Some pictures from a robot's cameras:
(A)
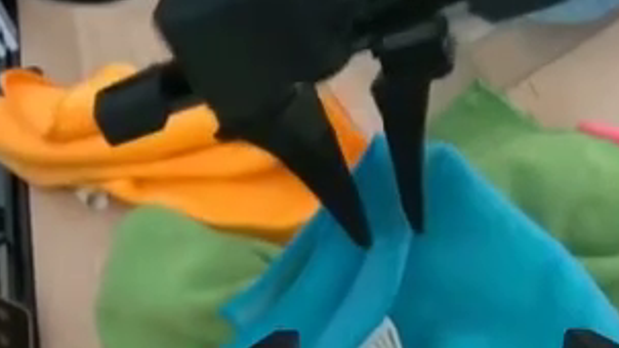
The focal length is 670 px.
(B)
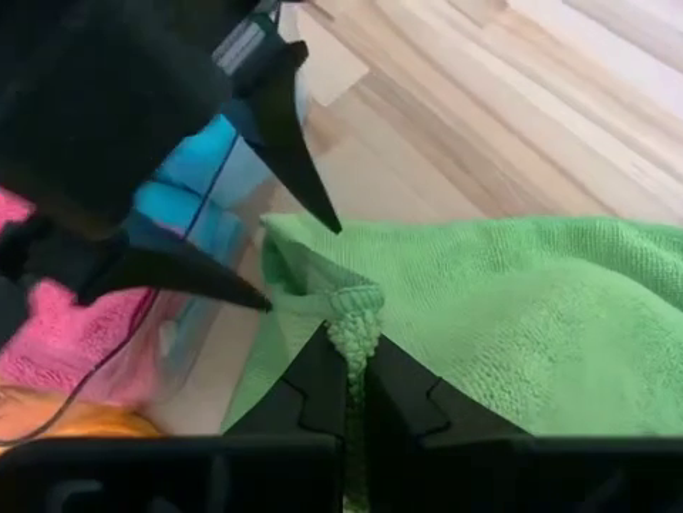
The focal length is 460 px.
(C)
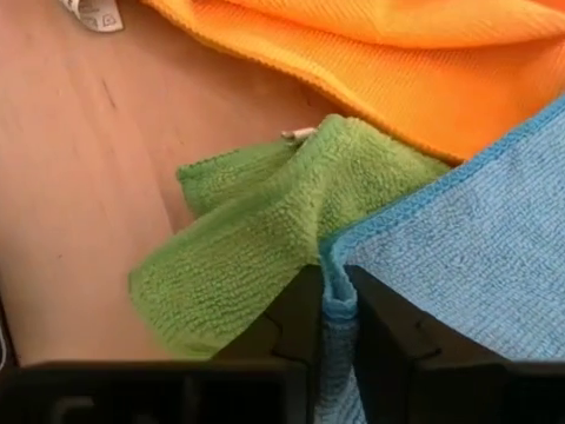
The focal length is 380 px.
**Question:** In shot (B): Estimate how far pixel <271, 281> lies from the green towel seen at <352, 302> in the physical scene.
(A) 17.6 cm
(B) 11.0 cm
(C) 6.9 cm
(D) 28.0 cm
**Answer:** A

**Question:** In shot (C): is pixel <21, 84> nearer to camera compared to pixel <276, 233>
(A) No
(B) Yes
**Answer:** A

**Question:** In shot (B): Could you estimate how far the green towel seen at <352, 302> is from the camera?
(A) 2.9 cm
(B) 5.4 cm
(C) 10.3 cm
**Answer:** C

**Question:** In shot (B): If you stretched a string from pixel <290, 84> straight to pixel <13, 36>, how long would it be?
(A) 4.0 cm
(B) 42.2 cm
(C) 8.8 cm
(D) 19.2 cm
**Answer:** C

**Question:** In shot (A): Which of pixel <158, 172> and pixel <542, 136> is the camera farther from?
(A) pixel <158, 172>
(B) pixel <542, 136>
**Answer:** A

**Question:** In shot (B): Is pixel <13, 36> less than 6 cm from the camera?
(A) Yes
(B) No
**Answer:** B

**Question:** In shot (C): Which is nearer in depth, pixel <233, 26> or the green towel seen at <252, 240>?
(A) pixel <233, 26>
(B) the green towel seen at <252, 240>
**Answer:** B

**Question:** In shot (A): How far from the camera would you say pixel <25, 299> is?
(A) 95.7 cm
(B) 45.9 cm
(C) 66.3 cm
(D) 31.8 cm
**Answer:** B

